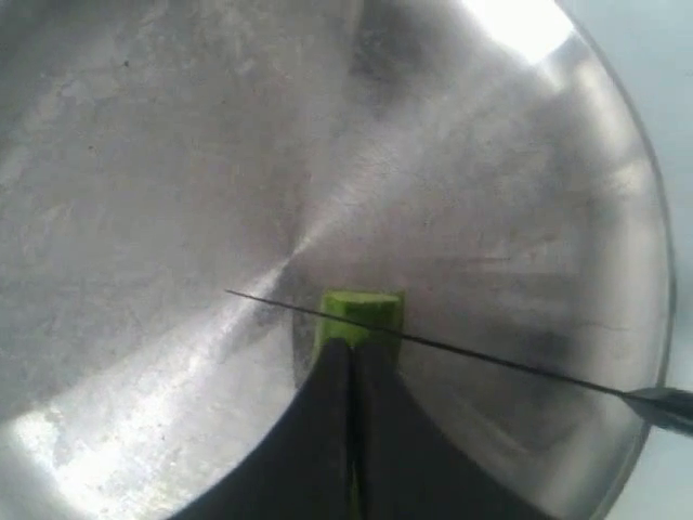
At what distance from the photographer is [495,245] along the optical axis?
0.19m

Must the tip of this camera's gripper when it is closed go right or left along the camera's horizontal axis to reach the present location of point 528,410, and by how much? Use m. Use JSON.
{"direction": "right", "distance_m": 0.061}

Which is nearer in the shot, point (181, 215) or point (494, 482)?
point (494, 482)

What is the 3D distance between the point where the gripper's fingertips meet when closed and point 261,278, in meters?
0.08

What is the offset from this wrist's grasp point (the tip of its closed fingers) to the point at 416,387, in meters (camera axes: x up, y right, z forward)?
(-0.020, 0.023, 0.065)

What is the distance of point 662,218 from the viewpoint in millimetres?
195

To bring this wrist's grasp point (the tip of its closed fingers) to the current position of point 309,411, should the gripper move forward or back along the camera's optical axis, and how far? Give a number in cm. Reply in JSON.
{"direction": "back", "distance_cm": 3.5}

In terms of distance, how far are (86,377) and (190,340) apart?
3.5 centimetres

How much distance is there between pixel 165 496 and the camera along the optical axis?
17.5 cm

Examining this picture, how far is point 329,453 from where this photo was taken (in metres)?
0.07

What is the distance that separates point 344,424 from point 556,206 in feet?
0.47

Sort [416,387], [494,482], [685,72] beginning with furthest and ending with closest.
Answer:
[685,72]
[416,387]
[494,482]

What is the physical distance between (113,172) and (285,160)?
0.199 ft

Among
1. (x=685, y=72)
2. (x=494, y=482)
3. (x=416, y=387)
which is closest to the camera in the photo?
(x=494, y=482)

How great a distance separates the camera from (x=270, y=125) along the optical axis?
7.75 inches

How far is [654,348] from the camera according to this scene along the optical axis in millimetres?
189

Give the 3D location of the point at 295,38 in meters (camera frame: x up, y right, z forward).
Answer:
(0.074, -0.019, 0.201)

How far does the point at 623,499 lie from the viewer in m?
0.18

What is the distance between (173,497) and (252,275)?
0.08m

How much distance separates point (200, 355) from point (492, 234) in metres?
0.11

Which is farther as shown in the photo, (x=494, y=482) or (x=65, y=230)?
(x=65, y=230)

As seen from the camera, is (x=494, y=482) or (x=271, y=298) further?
(x=271, y=298)

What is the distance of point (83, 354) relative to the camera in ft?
0.59

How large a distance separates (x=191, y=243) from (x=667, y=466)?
183 mm

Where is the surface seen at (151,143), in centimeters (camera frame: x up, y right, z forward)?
(3.3, -7.0, 19.3)

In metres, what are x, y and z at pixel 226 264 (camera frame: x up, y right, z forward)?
(-0.010, -0.042, 0.188)

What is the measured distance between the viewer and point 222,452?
178 mm
